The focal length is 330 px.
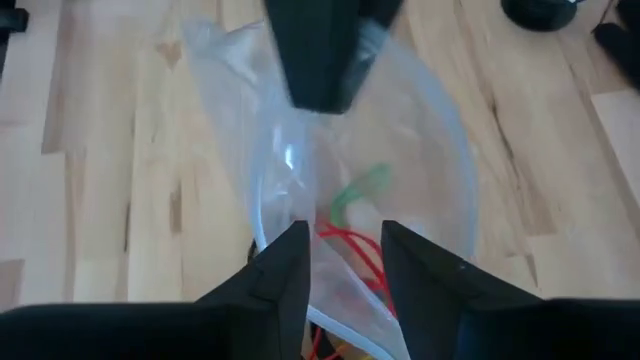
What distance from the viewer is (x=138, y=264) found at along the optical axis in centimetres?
25.7

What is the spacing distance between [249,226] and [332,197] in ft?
0.232

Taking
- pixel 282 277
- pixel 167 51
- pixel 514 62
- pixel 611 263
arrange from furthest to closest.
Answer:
pixel 167 51 > pixel 514 62 > pixel 611 263 > pixel 282 277

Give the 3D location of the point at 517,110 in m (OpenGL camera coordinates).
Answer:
(0.171, 0.059, -0.275)

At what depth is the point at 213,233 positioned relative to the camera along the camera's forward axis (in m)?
0.260

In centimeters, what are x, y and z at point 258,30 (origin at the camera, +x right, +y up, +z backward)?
(-5.8, 14.5, -31.5)

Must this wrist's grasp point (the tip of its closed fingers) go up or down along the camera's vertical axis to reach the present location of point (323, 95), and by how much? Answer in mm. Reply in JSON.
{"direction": "up", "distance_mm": 36}

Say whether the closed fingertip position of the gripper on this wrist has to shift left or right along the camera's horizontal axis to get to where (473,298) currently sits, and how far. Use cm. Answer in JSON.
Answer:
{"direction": "right", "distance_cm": 1.8}

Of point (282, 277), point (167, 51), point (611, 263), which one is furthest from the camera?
point (167, 51)

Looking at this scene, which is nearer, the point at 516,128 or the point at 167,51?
the point at 516,128

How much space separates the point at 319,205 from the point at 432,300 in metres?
0.192

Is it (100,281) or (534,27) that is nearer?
(100,281)

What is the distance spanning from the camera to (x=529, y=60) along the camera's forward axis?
0.289 meters

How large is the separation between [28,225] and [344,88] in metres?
0.327

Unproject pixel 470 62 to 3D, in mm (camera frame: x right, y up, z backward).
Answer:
(138, 106, -292)

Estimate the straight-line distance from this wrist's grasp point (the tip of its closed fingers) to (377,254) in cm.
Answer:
14.8

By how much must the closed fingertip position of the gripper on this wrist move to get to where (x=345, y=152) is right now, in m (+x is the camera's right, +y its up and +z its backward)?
(0.012, 0.041, -0.164)

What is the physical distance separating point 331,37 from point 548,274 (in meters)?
0.258

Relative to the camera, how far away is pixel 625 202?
0.247 meters

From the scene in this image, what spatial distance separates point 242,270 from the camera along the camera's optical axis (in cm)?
6.9

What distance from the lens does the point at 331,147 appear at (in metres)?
0.274

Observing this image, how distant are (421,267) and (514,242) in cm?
21.2

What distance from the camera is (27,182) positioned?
28.5 cm

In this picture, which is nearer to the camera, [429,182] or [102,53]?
[429,182]

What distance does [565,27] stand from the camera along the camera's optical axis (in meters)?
0.297

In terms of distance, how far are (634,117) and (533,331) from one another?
0.331 m

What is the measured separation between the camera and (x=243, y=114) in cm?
29.1
